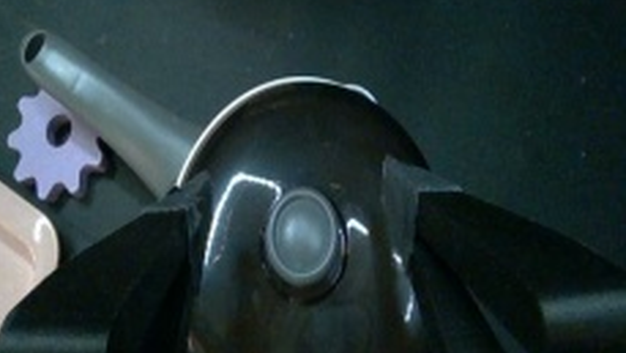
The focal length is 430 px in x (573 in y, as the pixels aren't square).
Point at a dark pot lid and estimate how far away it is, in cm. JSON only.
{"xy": [307, 340], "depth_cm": 13.7}
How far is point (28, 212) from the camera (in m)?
0.197
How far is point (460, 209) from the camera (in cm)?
10.4
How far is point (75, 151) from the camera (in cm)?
20.6
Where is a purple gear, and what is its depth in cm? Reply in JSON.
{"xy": [58, 151], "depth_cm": 20.6}
